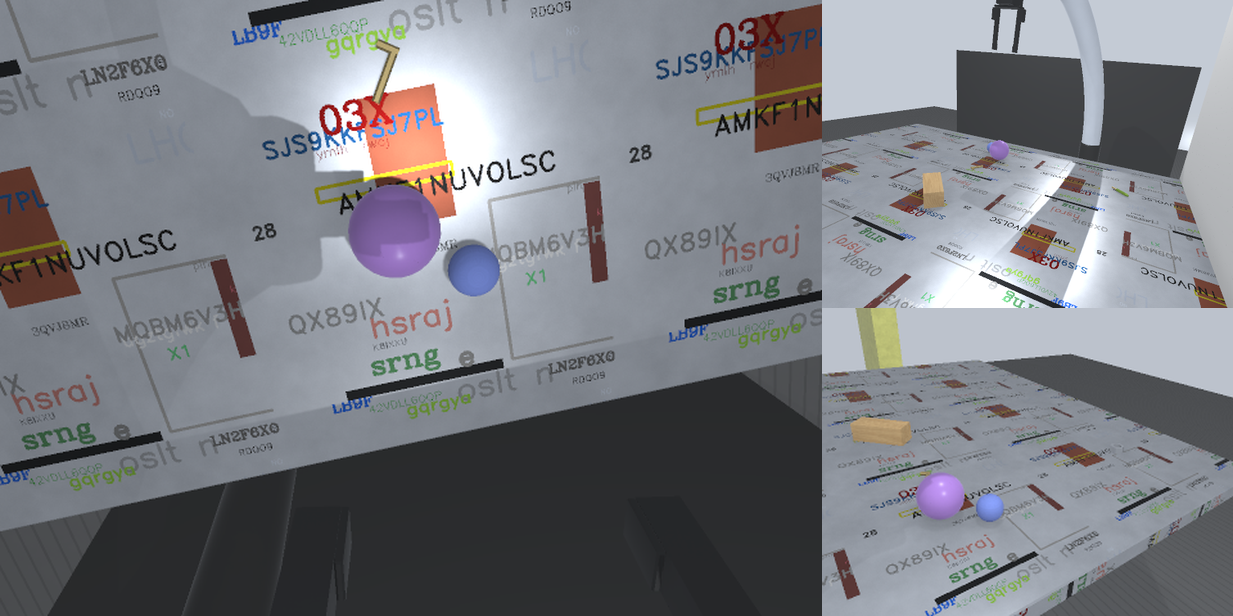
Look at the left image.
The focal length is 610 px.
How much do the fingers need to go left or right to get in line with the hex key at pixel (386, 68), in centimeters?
Left by 2.9 centimeters.
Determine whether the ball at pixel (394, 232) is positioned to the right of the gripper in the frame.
No.
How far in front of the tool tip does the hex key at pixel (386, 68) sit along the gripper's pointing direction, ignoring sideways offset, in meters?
0.342 meters.
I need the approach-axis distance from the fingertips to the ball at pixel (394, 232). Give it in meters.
0.280 meters.
